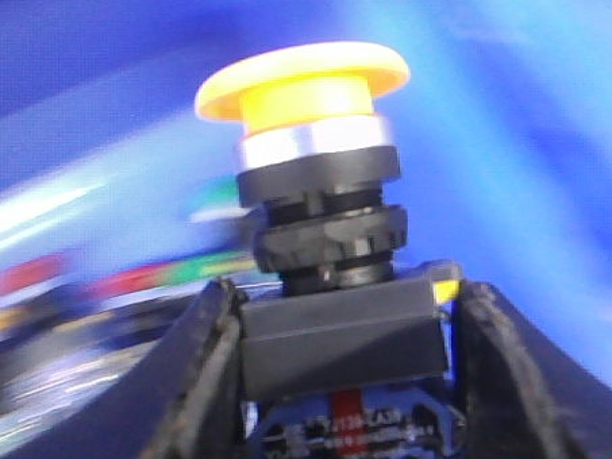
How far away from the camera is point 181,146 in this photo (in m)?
0.40

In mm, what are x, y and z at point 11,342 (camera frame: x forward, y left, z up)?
(345, 145, -55)

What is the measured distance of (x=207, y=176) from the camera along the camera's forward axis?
0.40 metres

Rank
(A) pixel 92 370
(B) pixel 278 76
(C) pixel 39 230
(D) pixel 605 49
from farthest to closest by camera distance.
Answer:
(D) pixel 605 49 → (C) pixel 39 230 → (A) pixel 92 370 → (B) pixel 278 76

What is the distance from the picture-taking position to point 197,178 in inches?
15.61

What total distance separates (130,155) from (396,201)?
18.3 cm

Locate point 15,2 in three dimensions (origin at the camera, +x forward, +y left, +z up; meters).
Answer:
(0.328, 0.142, 0.112)

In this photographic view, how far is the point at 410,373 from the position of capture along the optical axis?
9.9cm

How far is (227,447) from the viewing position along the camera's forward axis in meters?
0.10

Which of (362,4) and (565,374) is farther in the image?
(362,4)

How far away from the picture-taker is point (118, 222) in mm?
388

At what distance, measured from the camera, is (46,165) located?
0.40 metres

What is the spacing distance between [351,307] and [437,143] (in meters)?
0.15

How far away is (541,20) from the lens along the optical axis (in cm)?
25.4

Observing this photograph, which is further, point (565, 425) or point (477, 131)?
point (477, 131)

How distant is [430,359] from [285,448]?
27mm

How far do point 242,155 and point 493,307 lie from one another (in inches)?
1.84

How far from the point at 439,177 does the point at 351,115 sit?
0.15 metres

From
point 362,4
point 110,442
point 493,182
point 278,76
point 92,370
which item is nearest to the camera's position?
point 110,442

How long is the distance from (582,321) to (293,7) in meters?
0.19

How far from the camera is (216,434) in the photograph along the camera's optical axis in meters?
0.09

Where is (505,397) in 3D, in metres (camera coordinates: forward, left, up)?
(0.087, -0.026, -0.022)

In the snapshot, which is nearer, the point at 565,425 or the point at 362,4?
the point at 565,425
